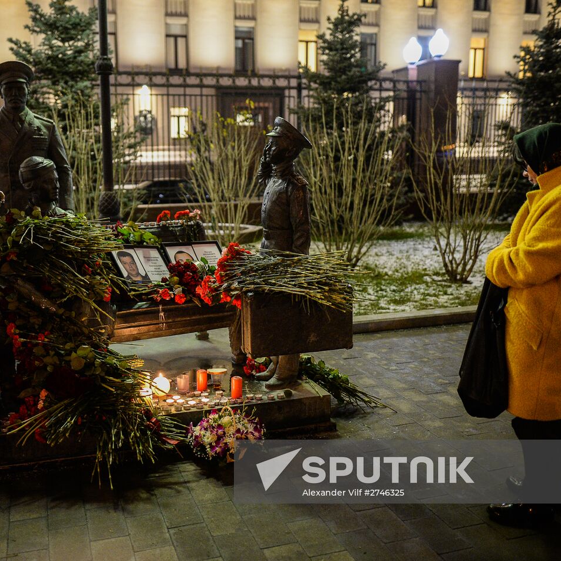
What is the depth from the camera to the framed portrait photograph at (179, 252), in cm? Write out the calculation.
Opposite edges: (165, 253), (194, 253)
True size across the view: about 25.3 cm
Size in the image = 194 - 165 = 29 px
Focal length: about 620 px
Depth = focal length * true size / size in the image = 620 * 25.3 / 29 = 540.9 cm
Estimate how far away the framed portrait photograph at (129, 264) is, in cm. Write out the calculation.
Opposite edges: (121, 249), (138, 281)
True size across the view: about 28.3 cm
Size in the image = sqrt((138 - 121)^2 + (281 - 249)^2) = 36 px
Depth = focal length * true size / size in the image = 620 * 28.3 / 36 = 487.4 cm
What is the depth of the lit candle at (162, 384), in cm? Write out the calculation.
Opposite edges: (160, 372), (160, 397)
True size across the view: about 18.4 cm
Size in the image = 397 - 372 = 25 px
Depth = focal length * true size / size in the image = 620 * 18.4 / 25 = 456.3 cm
